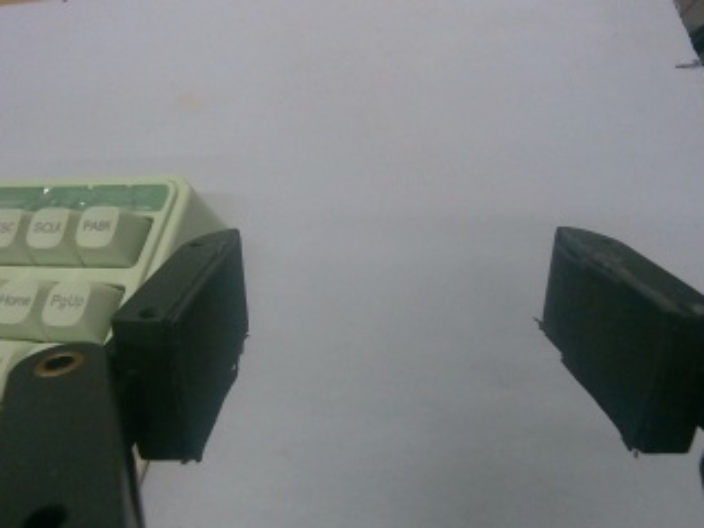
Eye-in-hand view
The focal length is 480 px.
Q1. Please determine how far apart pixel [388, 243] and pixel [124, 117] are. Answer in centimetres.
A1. 16.9

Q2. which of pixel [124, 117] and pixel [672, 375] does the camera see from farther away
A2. pixel [124, 117]

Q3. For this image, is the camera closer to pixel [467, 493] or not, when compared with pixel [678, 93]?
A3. Yes.

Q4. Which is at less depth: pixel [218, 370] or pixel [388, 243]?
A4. pixel [218, 370]

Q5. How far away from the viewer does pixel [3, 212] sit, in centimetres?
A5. 16.1

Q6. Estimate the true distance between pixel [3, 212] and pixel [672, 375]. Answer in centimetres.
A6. 19.1

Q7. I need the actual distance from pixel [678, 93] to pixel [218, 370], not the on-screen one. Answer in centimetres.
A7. 21.1

